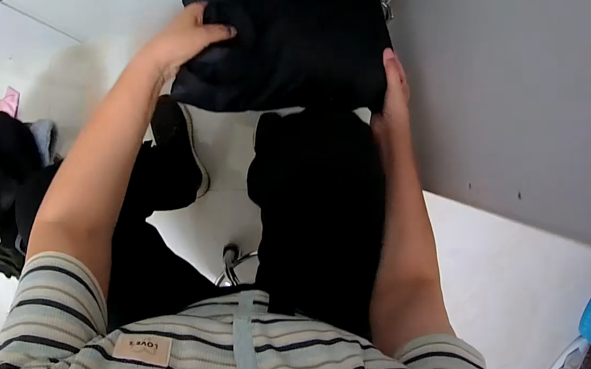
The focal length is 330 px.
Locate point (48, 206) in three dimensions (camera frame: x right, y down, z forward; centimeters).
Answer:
(-23.1, 3.2, 25.0)

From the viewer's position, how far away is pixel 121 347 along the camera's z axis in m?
0.20

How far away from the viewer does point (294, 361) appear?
0.23 meters

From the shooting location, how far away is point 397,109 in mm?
419

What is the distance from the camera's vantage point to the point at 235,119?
1.13 m

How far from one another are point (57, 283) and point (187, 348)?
115mm

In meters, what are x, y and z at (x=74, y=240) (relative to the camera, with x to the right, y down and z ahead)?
(-0.198, 0.061, 0.251)

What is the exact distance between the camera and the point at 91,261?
26.3 centimetres

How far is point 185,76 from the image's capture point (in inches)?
13.67

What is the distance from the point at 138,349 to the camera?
8.05 inches

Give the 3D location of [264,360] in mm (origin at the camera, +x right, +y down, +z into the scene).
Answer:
(-17, 139, 232)

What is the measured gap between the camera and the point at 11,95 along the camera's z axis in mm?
660

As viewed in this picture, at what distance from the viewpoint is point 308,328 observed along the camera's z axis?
26.6 centimetres
